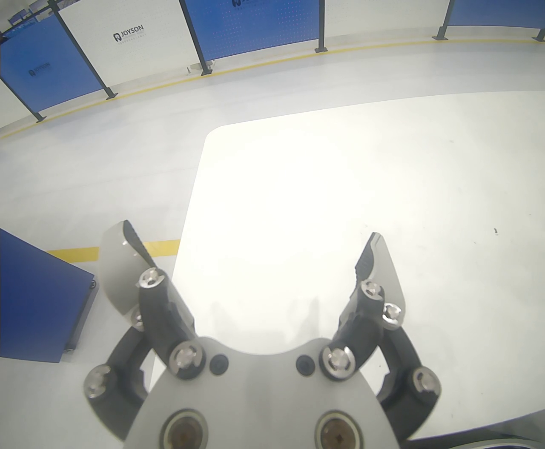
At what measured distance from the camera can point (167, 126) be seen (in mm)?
2015

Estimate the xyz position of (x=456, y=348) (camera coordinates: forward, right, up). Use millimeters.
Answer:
(206, 211, -137)

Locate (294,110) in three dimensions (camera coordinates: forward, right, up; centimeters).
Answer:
(180.2, 26.2, 101.7)

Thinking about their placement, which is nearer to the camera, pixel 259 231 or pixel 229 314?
pixel 229 314

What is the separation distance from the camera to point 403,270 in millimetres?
264

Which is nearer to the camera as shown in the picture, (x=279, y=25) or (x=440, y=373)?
(x=440, y=373)

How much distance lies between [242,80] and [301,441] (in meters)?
2.879

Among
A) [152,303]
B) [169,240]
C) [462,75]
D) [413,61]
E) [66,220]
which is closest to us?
[152,303]

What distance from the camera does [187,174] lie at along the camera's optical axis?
1.556 m

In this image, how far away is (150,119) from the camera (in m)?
2.167

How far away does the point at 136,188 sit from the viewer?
1.565 metres

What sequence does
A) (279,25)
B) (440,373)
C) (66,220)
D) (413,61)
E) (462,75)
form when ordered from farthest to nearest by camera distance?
(279,25)
(413,61)
(462,75)
(66,220)
(440,373)

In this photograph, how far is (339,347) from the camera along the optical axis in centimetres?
6.1

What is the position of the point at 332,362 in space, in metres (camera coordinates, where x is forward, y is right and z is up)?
(0.057, 0.019, -0.040)

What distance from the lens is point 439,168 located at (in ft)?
1.143

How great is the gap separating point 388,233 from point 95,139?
293.1 cm

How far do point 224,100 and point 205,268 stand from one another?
2.316 meters

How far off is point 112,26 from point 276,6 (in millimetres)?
1913

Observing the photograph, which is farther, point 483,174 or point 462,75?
point 462,75

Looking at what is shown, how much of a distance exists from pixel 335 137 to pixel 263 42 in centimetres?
284.9

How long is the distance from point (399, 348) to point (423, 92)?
2.401 metres

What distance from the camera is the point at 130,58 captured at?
2.485 metres

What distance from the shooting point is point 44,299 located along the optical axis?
35.74 inches
